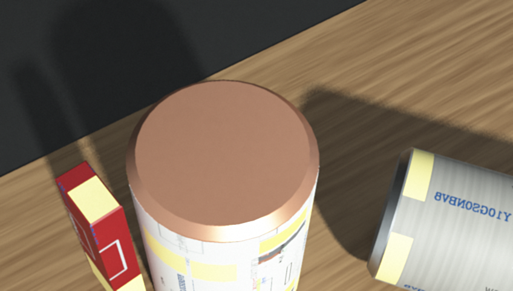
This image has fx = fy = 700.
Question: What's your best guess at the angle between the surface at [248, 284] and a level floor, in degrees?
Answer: 90 degrees.

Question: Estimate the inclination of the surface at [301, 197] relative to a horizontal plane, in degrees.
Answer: 45 degrees.

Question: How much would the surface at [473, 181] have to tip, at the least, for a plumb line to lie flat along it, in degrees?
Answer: 75 degrees.

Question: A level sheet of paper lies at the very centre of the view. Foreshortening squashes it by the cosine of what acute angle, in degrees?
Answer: 34 degrees.

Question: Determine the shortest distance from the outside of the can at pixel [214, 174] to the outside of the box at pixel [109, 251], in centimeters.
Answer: 0.5 cm.

